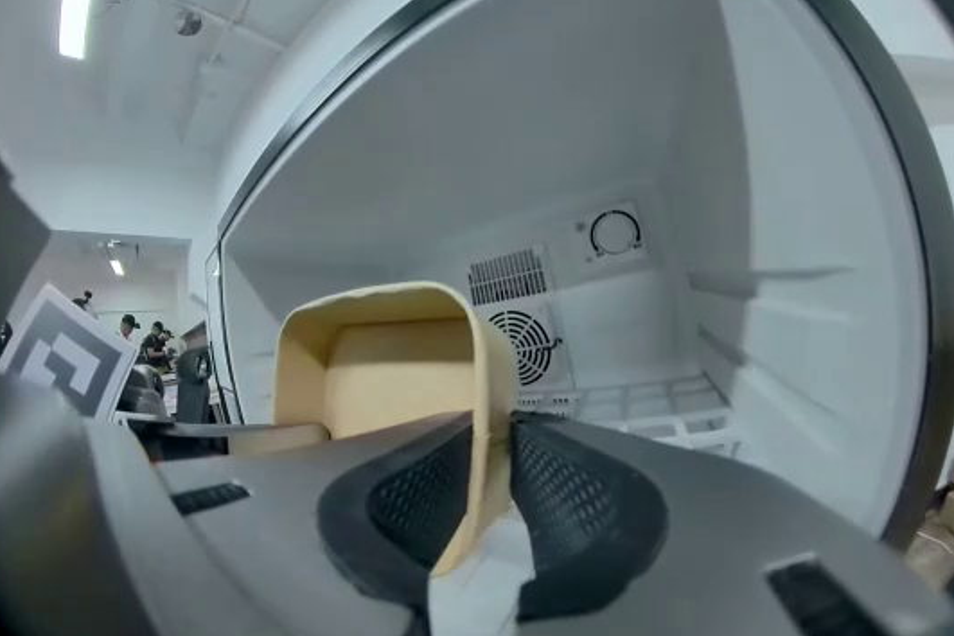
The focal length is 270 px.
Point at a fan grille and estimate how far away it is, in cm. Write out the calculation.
Location: (532, 344)
Opposite edges: (516, 311), (545, 373)
Apparent span = √((545 − 516)² + (373 − 311)²) = 68 px
Real span ≈ 7.2 cm
Depth = focal length × real span / apparent span = 270 × 7.2 / 68 = 28.6 cm
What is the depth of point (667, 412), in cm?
16.6
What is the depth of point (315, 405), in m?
0.151
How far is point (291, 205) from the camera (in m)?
0.164
